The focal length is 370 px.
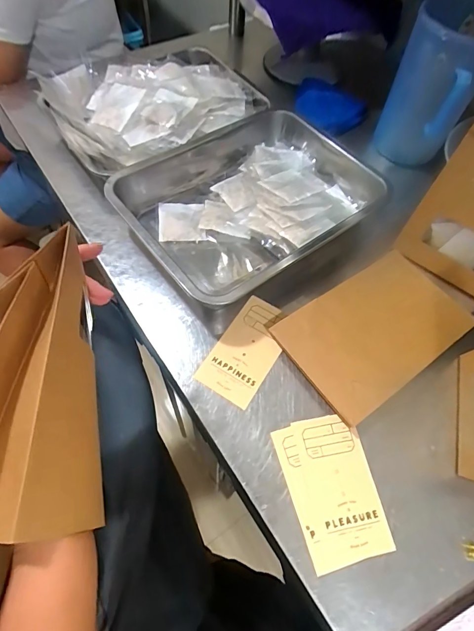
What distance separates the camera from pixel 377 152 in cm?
65.4

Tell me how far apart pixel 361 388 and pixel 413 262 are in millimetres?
226

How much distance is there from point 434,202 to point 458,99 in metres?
0.171

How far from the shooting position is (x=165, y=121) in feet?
1.863

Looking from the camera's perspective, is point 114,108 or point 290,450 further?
point 114,108

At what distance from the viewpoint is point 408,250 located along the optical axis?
1.767 feet

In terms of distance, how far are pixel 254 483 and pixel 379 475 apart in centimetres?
13.7

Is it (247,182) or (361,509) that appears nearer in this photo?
(361,509)

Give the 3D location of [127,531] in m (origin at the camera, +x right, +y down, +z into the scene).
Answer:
(-0.116, 0.229, 0.391)

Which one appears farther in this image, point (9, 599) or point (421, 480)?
point (421, 480)

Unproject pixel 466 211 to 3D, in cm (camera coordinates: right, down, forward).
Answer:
(29.3, -13.3, 47.1)

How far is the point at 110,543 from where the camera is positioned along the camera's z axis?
369mm

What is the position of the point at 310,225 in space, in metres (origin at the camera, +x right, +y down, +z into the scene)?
(0.100, -0.123, 0.502)

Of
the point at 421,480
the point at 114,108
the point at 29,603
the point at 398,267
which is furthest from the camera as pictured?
the point at 114,108

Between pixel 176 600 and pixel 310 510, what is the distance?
171 millimetres

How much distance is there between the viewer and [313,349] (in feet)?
1.466

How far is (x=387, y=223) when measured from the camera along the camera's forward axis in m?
0.708

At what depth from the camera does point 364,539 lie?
370 millimetres

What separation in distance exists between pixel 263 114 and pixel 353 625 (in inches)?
26.63

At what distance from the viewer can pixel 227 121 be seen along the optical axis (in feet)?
1.985

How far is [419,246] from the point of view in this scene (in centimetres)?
53.1

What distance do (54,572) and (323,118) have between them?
73.0cm

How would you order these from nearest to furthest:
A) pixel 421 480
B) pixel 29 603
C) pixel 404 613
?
pixel 29 603, pixel 404 613, pixel 421 480
